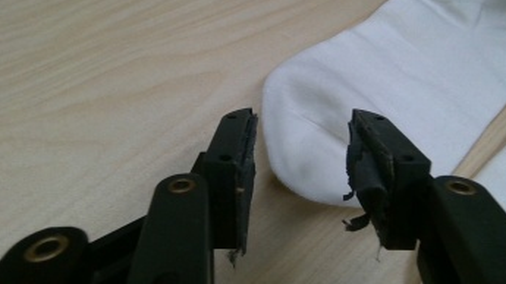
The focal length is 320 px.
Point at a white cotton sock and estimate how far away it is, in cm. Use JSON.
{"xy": [431, 65], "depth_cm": 16.7}
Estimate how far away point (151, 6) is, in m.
0.162
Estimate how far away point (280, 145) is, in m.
0.118
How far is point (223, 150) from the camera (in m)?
0.077
